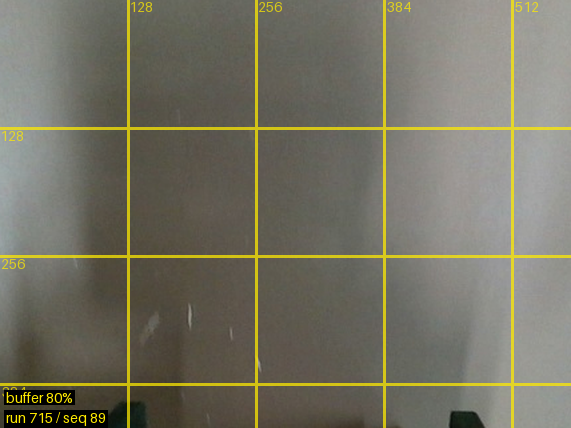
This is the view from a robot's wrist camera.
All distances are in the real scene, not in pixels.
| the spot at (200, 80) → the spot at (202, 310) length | 11.7 cm. |
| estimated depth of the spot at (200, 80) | 25.7 cm. |
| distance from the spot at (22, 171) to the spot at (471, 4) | 25.3 cm. |
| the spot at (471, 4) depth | 29.9 cm. |
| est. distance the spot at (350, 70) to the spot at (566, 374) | 29.1 cm. |
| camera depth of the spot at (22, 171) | 23.7 cm. |
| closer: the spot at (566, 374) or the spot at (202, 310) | The spot at (202, 310). |
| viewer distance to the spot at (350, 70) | 28.2 cm. |
